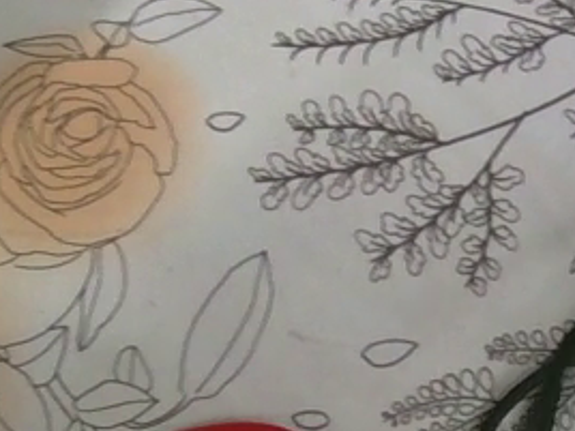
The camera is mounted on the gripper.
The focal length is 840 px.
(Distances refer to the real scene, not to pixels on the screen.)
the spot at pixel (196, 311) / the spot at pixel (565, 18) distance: 66mm
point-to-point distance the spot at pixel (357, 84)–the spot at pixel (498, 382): 44mm
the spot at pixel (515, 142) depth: 115mm
